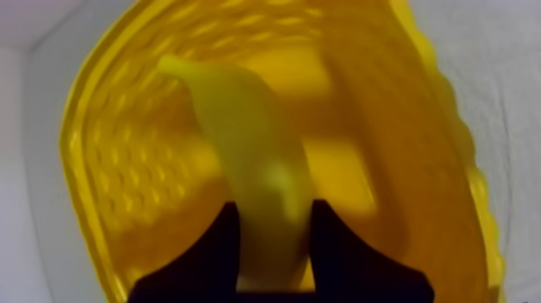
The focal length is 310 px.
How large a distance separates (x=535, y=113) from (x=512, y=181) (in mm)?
58

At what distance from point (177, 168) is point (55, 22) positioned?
31.3 centimetres

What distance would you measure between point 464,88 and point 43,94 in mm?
465

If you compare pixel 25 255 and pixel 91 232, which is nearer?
pixel 91 232

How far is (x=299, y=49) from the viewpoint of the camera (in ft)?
0.685

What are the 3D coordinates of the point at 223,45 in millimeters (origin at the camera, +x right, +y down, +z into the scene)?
(-31, -72, 197)

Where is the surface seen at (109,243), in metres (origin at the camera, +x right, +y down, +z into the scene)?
(-0.099, 0.055, 0.167)

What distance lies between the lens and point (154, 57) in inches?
6.94

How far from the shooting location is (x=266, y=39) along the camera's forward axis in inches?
7.92

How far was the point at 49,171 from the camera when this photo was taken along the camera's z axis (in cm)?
31.8

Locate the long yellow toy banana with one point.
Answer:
(241, 137)

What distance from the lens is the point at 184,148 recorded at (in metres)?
0.227

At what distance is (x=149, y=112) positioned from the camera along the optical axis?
0.660ft

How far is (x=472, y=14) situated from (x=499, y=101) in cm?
7.3

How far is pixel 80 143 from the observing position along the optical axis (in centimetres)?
16.6

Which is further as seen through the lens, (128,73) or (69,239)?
(69,239)

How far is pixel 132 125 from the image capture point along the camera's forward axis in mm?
195

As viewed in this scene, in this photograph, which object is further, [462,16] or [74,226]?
[74,226]
